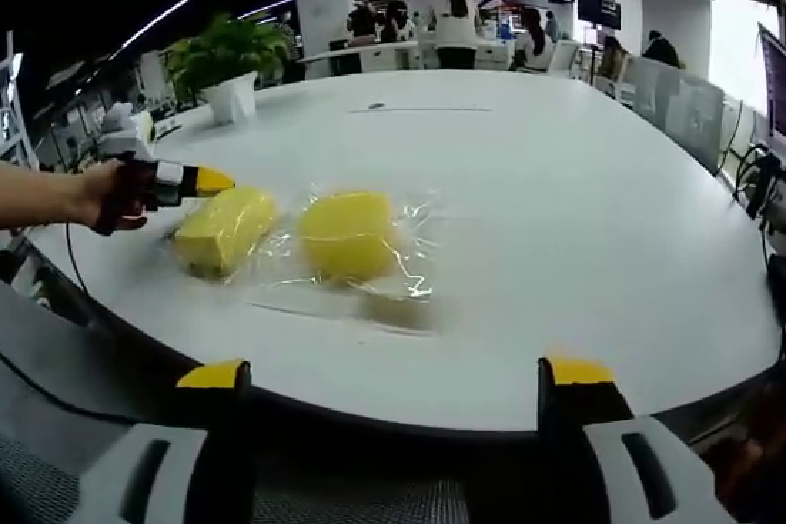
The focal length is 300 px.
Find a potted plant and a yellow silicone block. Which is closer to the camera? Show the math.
Potted plant: at (216, 64), depth ≈ 60.9 cm
Yellow silicone block: at (345, 230), depth ≈ 21.7 cm
Depths: 21.7 < 60.9
Answer: yellow silicone block
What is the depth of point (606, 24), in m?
2.081
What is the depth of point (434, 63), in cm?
283.4
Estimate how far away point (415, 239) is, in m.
0.261
